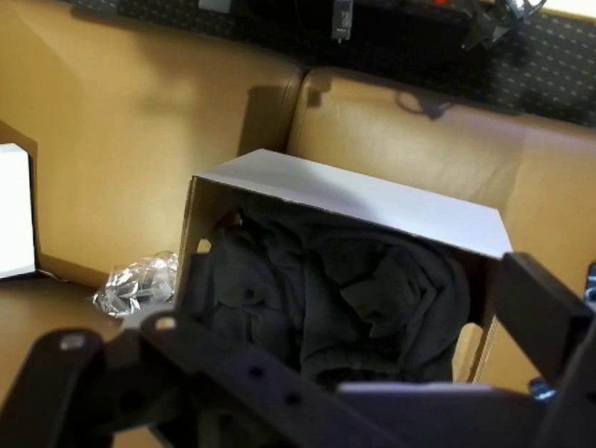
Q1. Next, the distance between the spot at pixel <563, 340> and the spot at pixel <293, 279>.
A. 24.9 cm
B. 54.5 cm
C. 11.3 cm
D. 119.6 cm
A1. B

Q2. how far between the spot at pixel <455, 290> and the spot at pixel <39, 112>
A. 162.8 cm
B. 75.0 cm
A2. B

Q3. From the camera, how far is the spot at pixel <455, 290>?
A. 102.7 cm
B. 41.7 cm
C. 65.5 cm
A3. C

